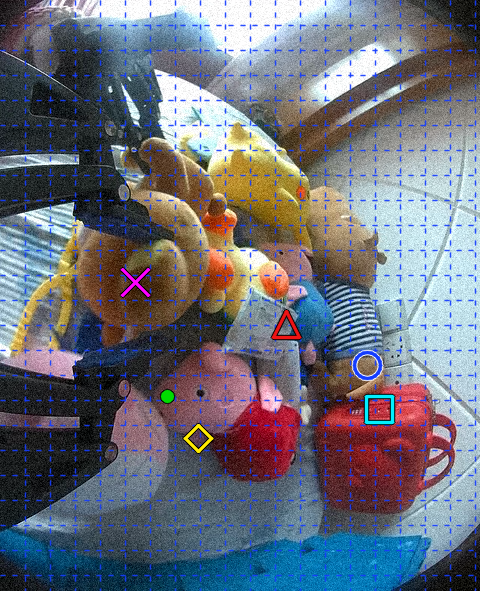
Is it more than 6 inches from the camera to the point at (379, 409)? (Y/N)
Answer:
Y
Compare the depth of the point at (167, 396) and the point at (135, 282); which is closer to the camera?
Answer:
point at (135, 282)
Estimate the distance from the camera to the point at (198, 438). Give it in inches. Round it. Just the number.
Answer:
9
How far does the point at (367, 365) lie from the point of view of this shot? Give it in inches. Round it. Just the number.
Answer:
13
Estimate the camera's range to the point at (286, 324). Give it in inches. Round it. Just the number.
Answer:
11
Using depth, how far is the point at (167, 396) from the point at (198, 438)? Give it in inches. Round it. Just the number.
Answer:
3
